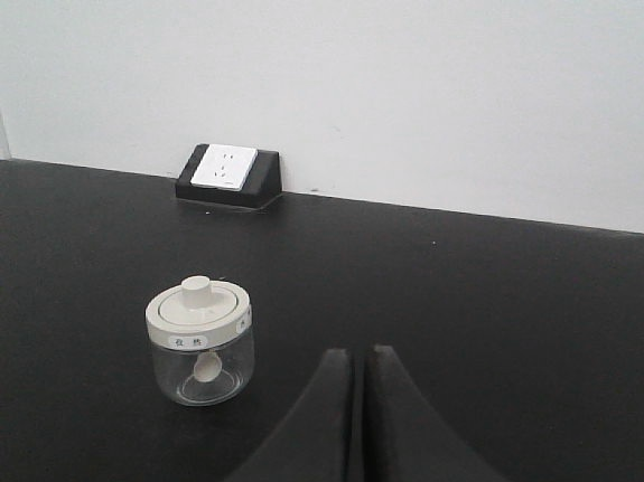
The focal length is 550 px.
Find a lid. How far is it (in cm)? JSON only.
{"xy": [199, 313], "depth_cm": 42.7}
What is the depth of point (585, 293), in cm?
63.4
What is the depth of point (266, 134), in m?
0.896
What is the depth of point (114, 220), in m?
0.803
